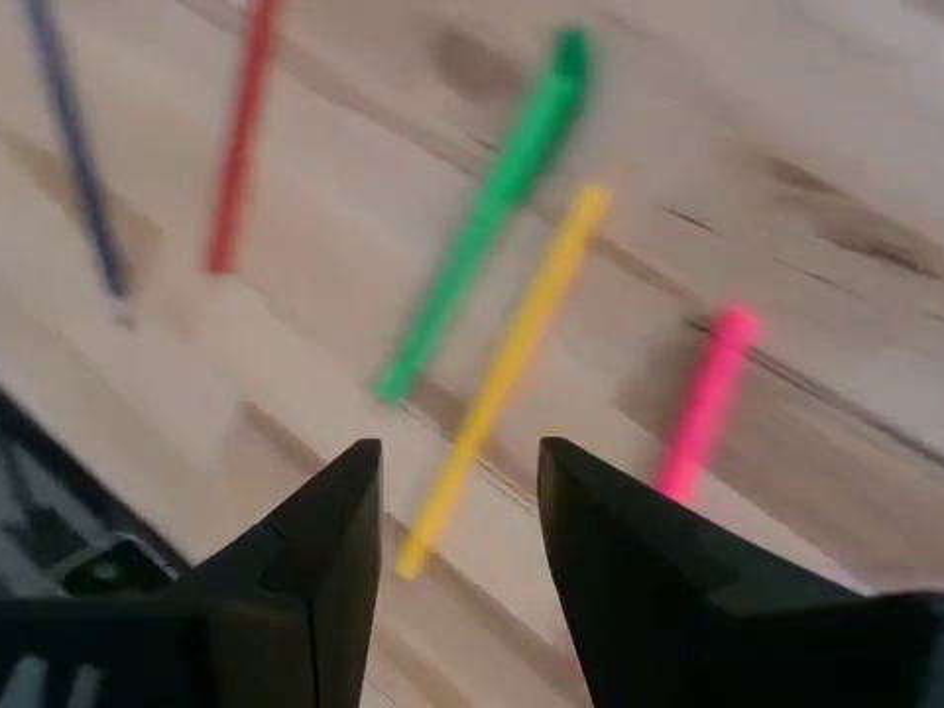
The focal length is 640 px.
If the arm reached for the image centre instead of the pink pen at (707, 406), which way would it be off from the pink pen at (707, 406), right or left?
a. right b. left
-> b. left
A person stands opposite the camera, facing it. Is 'reach left from the yellow pen at (504, 374)' the right advice for getting the pink pen at (707, 406)?
a. yes b. no
-> a. yes
